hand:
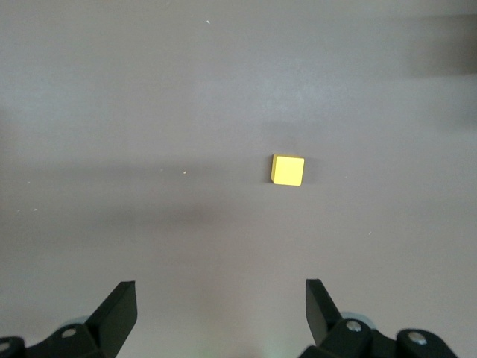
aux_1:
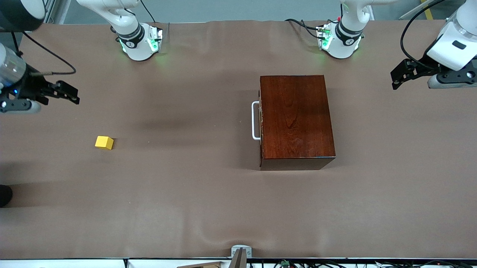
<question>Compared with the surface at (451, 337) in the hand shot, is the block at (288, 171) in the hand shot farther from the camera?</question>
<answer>Nope.</answer>
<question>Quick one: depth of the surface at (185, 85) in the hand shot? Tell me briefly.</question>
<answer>Approximately 52 cm.</answer>
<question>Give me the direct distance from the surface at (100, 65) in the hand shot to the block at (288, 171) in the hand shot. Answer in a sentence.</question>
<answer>I get 39 cm.</answer>
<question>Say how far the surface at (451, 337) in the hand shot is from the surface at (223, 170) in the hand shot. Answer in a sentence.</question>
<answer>It comes to 61 cm.</answer>
